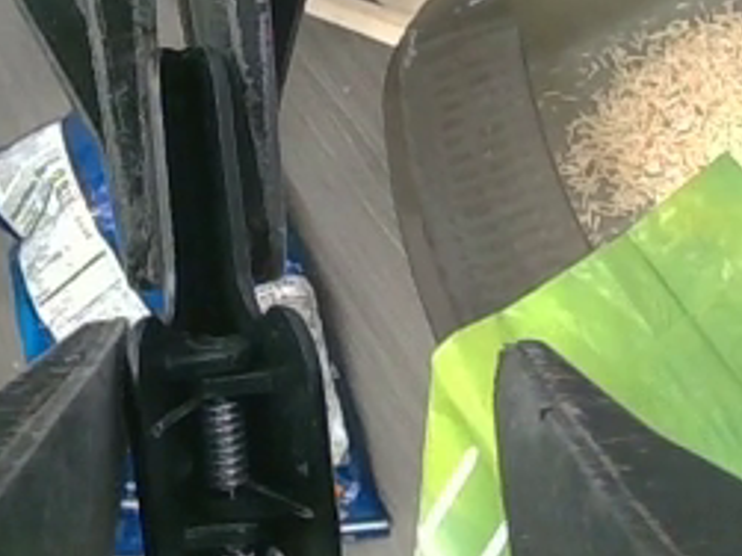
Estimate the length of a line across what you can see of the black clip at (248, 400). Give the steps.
Physical size ≈ 2.3 cm
Edge pixels: (138, 412), (323, 393)
Size in pixels = sqrt((323 - 138)^2 + (412 - 393)^2) = 186 px
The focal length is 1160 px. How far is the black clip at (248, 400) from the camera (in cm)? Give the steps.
Distance from the camera = focal length * physical size / size in pixels = 1160 * 2.3 / 186 = 14.3 cm
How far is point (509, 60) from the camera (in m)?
0.530
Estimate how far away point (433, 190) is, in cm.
50.3
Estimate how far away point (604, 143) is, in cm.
56.4
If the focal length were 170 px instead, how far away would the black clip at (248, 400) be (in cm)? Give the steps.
Distance from the camera = focal length * physical size / size in pixels = 170 * 2.3 / 186 = 2.1 cm
